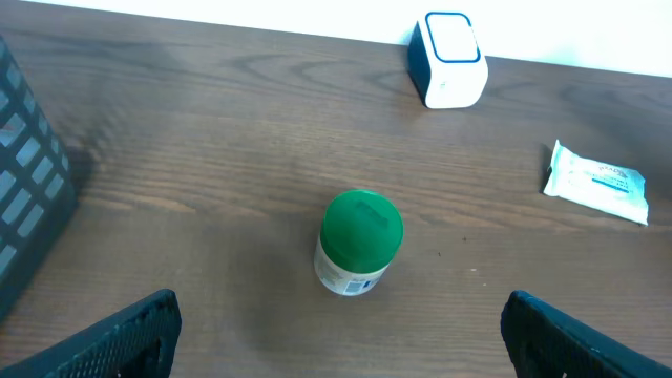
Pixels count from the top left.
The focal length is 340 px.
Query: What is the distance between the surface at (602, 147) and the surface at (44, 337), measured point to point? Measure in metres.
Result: roughly 0.693 metres
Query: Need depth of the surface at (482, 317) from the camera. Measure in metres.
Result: roughly 0.330 metres
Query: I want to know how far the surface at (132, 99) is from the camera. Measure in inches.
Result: roughly 16.8 inches
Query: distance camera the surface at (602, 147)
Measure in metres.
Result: roughly 0.504 metres
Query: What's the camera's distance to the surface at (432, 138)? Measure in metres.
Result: roughly 0.464 metres
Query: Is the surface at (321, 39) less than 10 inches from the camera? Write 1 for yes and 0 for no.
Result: 0
